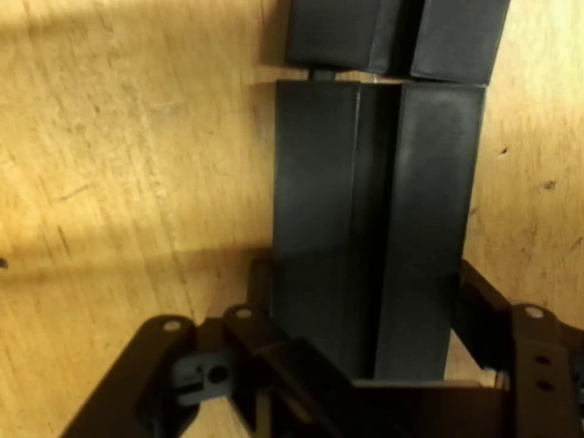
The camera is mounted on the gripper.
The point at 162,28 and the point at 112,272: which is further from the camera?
point at 112,272
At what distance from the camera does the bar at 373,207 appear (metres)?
0.149
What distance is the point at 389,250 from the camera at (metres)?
0.147
